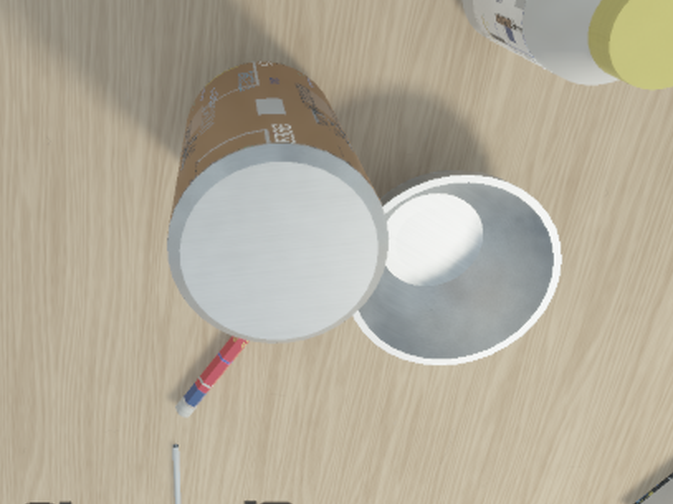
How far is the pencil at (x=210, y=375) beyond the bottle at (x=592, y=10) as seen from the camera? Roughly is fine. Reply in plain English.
Roughly 143 mm.
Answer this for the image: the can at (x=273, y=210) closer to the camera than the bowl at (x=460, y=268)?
yes
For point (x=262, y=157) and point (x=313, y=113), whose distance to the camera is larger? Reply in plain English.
Point (x=313, y=113), it's more distant.
